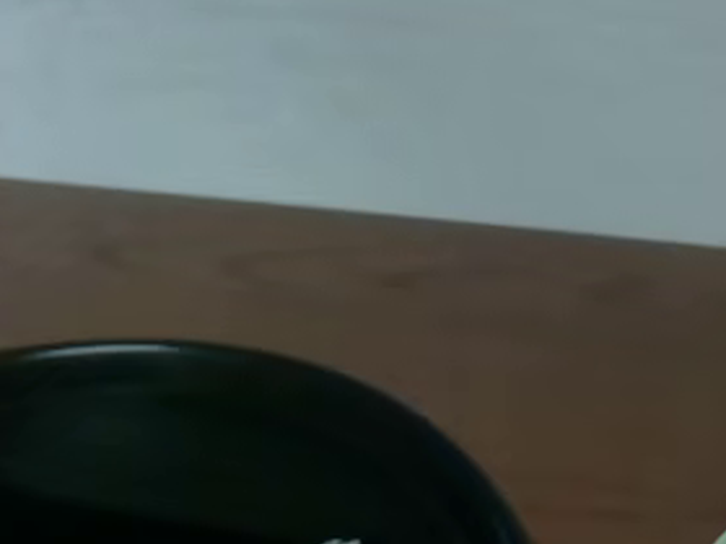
<question>How far is point (x=576, y=6) from me, looking through this camera, in cm?</question>
<answer>54.6</answer>
<question>depth of point (x=667, y=270) relative to point (x=431, y=363), how much more
Measure in cm.</question>
<answer>10.0</answer>
<question>What's the distance to point (x=545, y=402) from the camera position, in cm?</question>
<answer>41.9</answer>
<question>From the camera, how far is point (x=1, y=234), in cm?</question>
<answer>61.6</answer>
<question>Give the depth of point (x=206, y=71) relative to the camera. Measure in cm.</question>
<answer>63.0</answer>
<question>What depth would a depth sensor at the camera report for point (x=356, y=79), in cm?</question>
<answer>60.3</answer>
